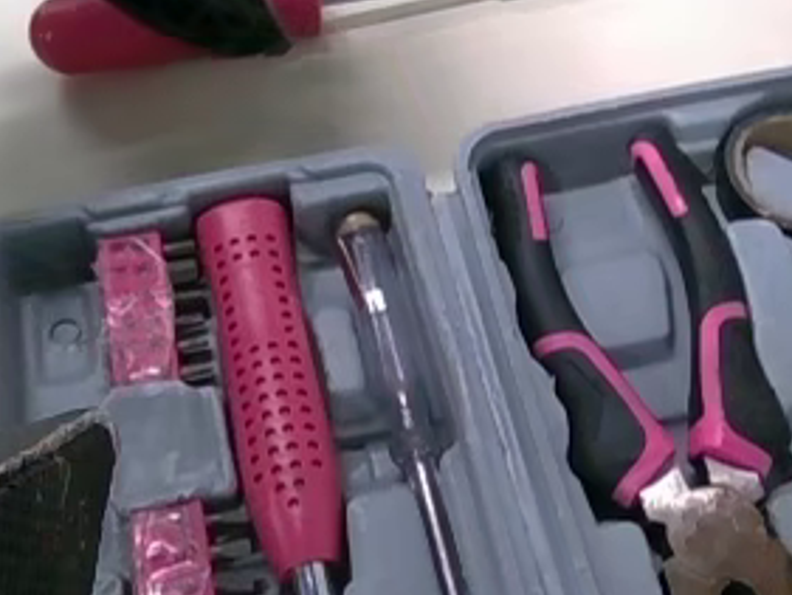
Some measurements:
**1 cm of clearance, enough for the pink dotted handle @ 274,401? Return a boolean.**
false

